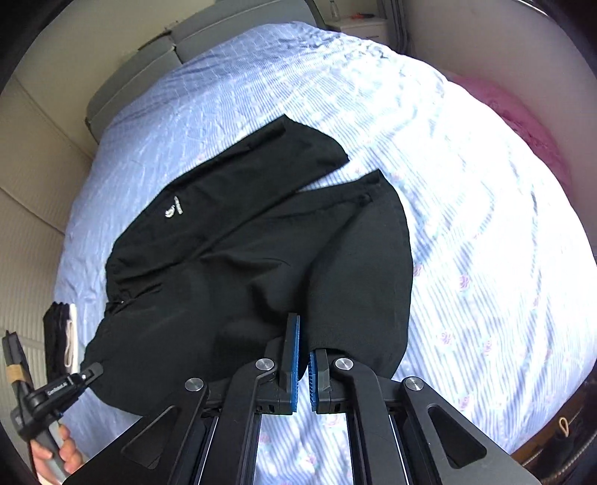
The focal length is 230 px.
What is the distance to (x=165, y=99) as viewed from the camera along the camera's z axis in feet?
2.605

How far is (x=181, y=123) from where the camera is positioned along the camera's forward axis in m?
0.574

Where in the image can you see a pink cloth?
[522,123]

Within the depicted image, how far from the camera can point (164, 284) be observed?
1.074 feet

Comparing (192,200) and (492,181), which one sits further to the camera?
(192,200)

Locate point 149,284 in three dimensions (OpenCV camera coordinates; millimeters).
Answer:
(-266, 48, 336)

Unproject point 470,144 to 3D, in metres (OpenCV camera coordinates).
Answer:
(0.309, -0.205, 0.299)

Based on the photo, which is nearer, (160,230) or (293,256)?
(293,256)

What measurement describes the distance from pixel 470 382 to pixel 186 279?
1.336ft

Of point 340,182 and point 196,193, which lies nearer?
point 340,182

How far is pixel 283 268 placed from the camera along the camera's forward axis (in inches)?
9.85

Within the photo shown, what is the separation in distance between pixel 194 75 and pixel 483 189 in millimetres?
1269

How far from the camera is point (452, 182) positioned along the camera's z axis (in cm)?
28.5

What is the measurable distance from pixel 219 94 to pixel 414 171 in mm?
673

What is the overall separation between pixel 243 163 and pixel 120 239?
1.082ft

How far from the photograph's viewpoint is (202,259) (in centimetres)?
32.0

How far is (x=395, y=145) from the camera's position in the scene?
331 mm

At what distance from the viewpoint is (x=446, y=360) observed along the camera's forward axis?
0.689 feet
